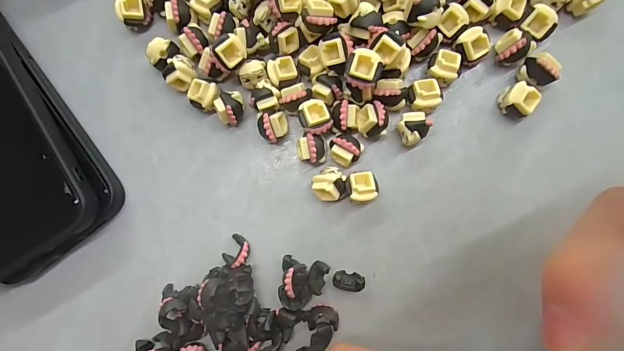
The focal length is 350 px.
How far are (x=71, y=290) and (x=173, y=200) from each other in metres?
0.074

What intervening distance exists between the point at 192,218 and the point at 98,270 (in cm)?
5.9

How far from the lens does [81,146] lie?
187mm

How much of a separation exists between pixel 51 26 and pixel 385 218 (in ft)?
0.712

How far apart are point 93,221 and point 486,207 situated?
19.9cm

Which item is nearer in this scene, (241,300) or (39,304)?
(241,300)

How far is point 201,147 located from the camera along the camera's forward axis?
193 mm

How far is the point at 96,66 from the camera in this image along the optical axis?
0.197 m

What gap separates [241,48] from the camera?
170mm

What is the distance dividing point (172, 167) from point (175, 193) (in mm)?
14

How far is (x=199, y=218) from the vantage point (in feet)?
0.620

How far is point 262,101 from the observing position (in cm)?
17.6

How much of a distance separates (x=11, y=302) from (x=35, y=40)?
0.487 ft

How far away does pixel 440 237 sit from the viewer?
7.06 inches

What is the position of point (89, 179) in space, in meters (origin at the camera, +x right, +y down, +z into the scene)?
(-0.114, 0.002, 0.180)

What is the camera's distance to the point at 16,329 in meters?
0.195

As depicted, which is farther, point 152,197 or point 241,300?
point 152,197

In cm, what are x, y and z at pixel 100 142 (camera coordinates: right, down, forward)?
(-11.8, -1.8, 19.6)

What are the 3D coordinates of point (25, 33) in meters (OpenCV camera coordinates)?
(-0.165, -0.082, 0.203)

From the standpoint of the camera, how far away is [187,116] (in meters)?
0.193
